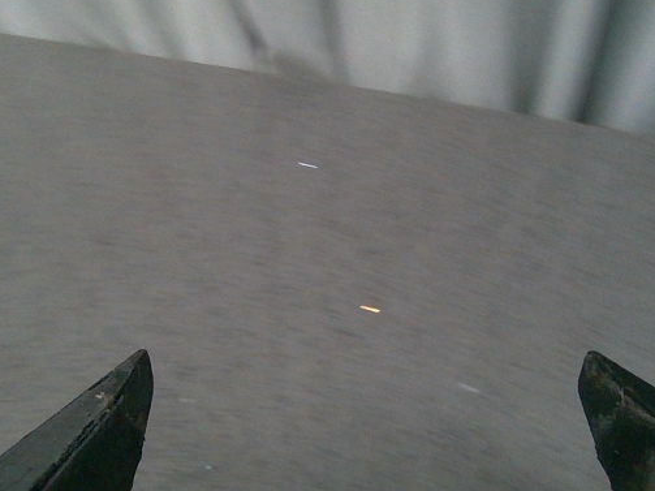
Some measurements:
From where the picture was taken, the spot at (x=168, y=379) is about 30 cm away.
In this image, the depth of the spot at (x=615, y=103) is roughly 43 cm.
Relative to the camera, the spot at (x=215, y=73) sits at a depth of 53 cm.
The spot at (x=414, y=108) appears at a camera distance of 46 cm.
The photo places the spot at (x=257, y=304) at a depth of 34 cm.
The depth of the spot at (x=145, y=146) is 46 cm.
